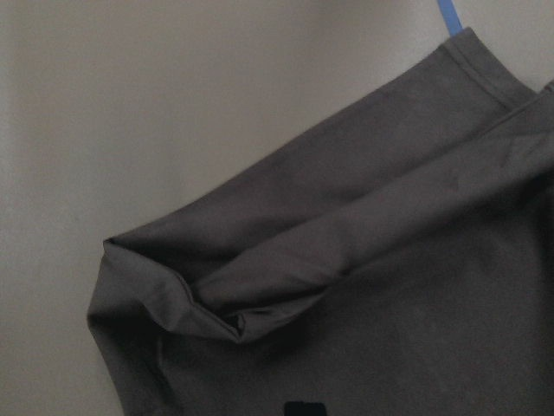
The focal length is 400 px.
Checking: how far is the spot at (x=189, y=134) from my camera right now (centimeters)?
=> 30.1 cm
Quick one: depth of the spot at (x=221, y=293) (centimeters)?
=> 25.3 cm
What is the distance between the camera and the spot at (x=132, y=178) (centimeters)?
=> 29.7 cm
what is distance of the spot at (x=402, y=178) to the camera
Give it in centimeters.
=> 26.0 cm
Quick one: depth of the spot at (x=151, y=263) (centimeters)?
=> 26.5 cm
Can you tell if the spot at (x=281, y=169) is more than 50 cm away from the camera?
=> no
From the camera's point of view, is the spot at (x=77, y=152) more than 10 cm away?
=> yes
